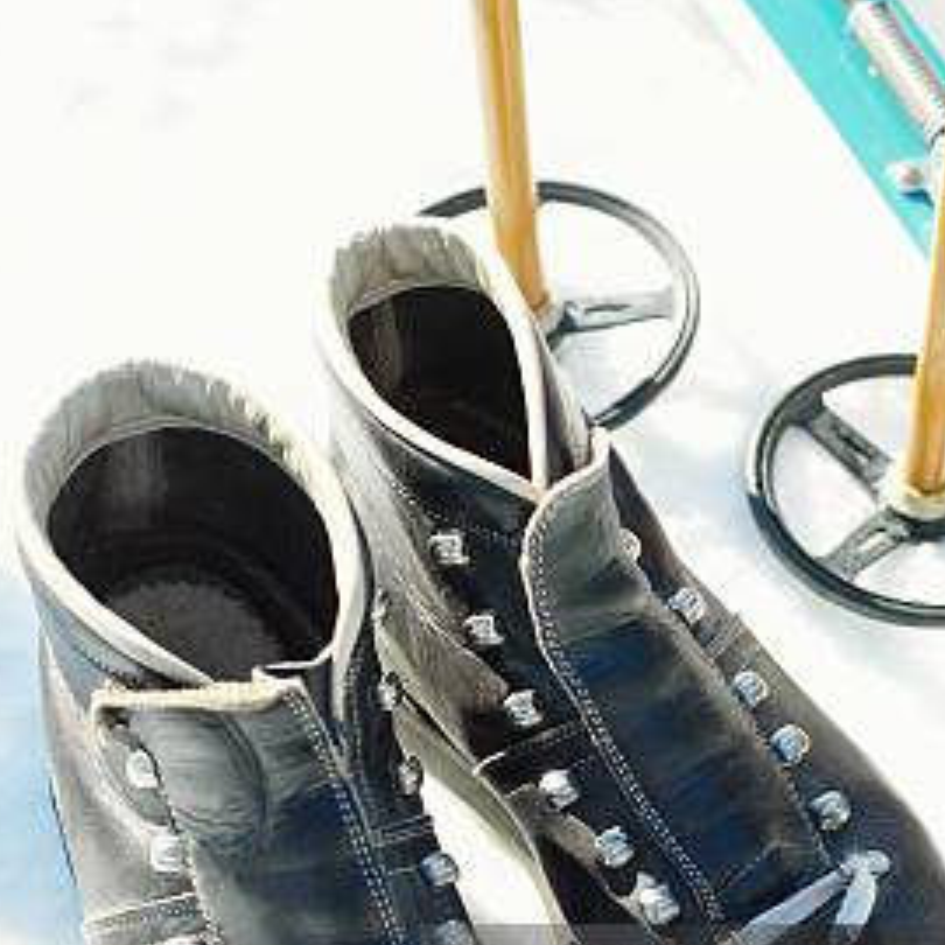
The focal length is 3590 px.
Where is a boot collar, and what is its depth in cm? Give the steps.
Position in the image: (211, 414)
Edges: (68, 397), (341, 708)
Span in pixels = √((341 − 68)² + (708 − 397)²) = 414 px
True span ≈ 10.9 cm
Distance from the camera = focal length × true span ÷ span in pixels = 3590 × 10.9 ÷ 414 = 94.5 cm
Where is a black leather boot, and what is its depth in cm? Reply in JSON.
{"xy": [285, 943], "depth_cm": 91.0}
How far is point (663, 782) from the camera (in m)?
0.930
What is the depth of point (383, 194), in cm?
122.7
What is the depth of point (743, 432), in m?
1.138
